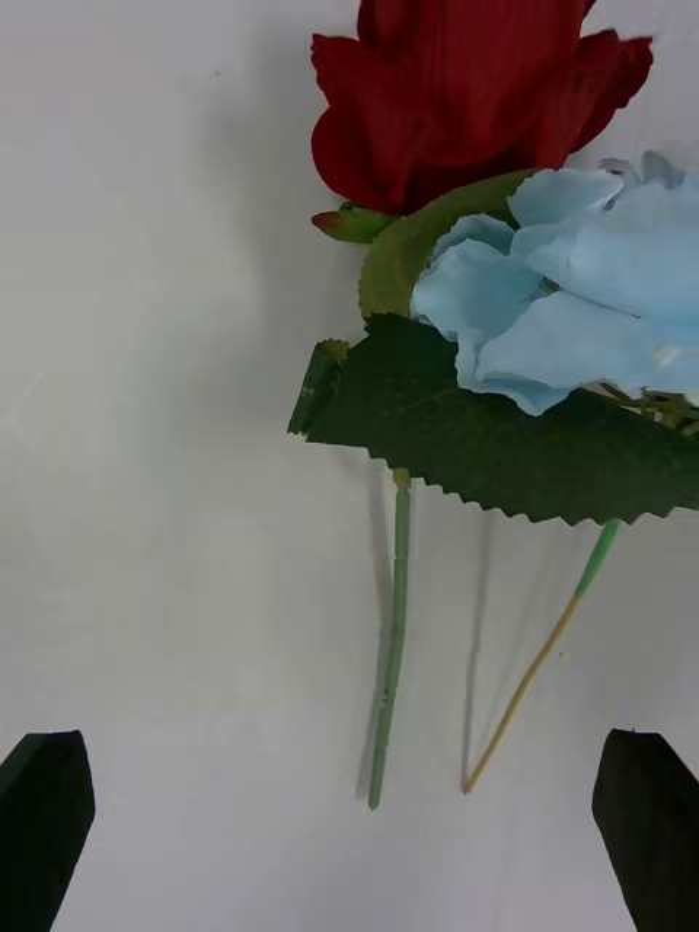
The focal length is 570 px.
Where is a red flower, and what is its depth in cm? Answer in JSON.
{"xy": [466, 95], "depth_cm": 13.0}
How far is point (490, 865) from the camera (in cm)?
30.5
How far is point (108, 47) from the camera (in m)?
0.160
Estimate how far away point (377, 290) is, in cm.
15.7
